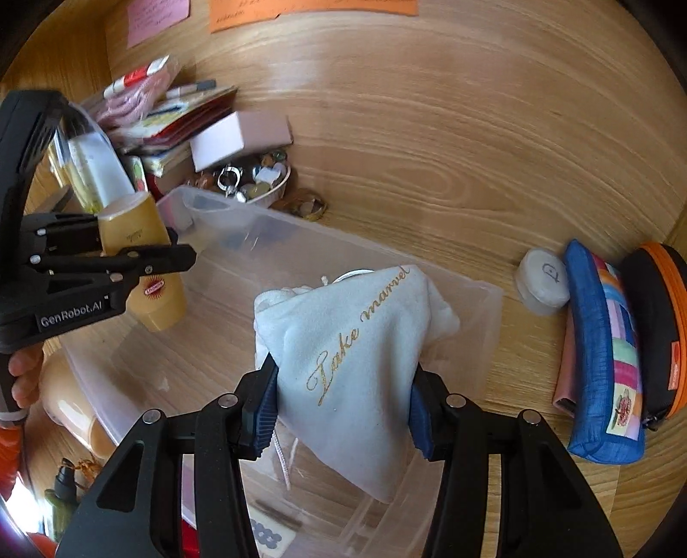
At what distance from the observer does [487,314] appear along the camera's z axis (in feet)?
0.38

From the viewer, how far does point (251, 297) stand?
208 millimetres

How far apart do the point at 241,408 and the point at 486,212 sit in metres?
0.25

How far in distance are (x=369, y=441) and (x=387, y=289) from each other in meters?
0.06

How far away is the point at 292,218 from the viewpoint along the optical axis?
155 millimetres

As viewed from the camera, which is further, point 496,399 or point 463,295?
point 496,399

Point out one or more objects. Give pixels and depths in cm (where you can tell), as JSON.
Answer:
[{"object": "blue case", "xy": [601, 352]}, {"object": "round tin", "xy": [543, 285], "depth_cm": 18.7}, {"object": "white pouch", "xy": [356, 343], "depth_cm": 9.0}]

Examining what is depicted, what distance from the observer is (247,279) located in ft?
0.72

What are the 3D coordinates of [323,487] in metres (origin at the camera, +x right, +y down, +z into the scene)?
(-0.009, 0.119, 0.122)

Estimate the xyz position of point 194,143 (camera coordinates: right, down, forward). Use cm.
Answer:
(-13.5, -13.2, 19.4)

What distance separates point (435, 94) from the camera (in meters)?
0.16

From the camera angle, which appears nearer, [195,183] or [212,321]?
[212,321]

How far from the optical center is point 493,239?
231mm

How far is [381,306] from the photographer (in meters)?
0.10

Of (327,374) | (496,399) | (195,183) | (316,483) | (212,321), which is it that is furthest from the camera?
(195,183)

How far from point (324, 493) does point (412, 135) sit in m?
0.27

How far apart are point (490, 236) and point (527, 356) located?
12.2 cm

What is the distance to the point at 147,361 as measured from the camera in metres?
0.17
